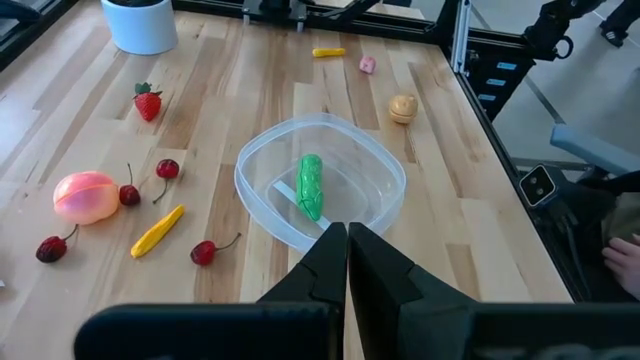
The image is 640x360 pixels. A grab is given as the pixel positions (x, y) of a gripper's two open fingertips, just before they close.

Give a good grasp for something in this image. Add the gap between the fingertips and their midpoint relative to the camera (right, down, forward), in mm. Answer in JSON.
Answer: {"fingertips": [[165, 191], [173, 156]], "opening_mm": 53, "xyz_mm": [-180, -12, 380]}

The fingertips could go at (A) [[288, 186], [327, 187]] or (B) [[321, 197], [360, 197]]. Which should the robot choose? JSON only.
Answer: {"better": "A", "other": "finger_hits_object"}

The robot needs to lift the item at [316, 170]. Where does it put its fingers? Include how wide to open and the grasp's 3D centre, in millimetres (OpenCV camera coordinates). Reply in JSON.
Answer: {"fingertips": [[288, 190], [327, 192]], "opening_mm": 48, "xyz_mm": [-17, 10, 390]}

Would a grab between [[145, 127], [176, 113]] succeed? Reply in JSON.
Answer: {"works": false, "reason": "misses"}

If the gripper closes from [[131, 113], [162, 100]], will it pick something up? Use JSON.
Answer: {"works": true}

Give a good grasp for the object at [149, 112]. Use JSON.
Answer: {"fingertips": [[128, 113], [164, 99]]}

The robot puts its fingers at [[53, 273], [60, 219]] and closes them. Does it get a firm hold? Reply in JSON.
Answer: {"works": false, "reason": "blocked"}

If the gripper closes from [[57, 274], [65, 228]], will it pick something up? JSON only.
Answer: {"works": false, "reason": "blocked"}

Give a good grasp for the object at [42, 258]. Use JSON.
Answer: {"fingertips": [[34, 233], [75, 271]]}

